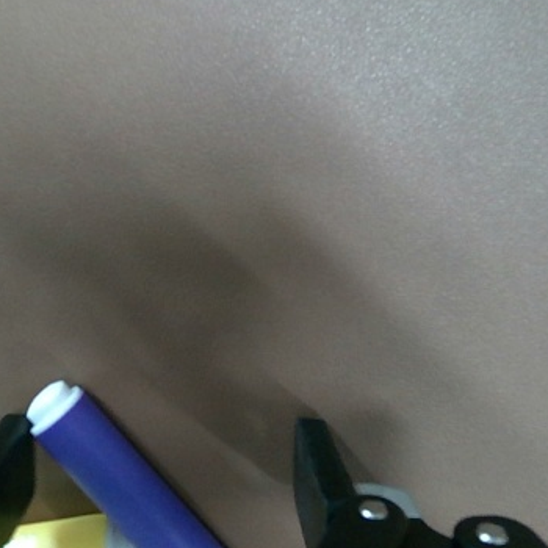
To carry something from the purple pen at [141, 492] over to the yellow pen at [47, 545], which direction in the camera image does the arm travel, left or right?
left
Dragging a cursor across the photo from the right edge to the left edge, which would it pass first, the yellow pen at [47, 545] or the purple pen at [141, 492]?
the purple pen
